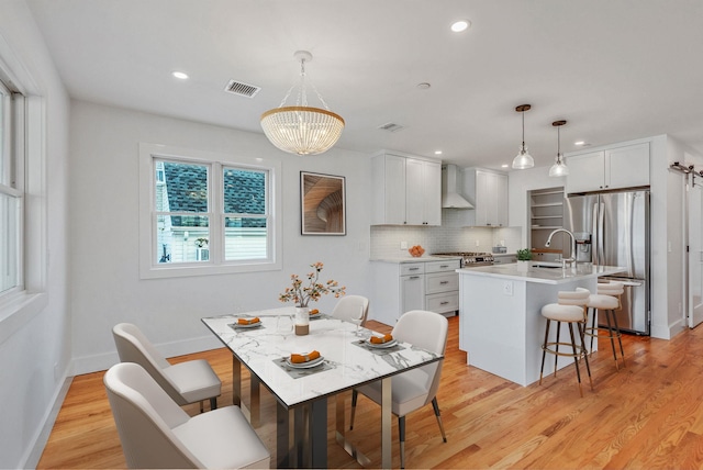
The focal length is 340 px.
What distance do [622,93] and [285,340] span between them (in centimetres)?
347

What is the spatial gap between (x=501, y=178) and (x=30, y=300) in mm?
6619

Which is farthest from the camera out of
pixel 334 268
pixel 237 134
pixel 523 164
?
pixel 334 268

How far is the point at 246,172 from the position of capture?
4.17 meters

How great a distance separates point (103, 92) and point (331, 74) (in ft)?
6.73

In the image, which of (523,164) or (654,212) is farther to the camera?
(654,212)

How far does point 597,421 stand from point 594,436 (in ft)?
0.72

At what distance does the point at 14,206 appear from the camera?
80.1 inches

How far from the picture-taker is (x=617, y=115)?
350cm

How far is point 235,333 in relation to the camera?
206 centimetres

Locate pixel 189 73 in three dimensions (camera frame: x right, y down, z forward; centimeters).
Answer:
(-125, -125, 261)

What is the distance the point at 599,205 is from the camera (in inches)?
180

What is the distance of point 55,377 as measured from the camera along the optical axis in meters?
2.51

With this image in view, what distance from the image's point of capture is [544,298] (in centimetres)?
308

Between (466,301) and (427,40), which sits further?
(466,301)

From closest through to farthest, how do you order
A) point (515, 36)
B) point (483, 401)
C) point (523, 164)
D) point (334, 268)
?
point (515, 36) < point (483, 401) < point (523, 164) < point (334, 268)

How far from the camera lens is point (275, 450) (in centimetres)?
201

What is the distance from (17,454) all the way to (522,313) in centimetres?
338

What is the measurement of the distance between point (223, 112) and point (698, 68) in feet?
13.1

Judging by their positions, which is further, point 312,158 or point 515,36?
point 312,158

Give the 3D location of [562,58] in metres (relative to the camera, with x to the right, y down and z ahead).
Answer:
(1.48, -1.24, 2.38)

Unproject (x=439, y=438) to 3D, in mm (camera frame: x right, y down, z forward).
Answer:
(553, 1275, 2121)

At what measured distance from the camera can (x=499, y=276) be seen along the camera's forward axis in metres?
3.02
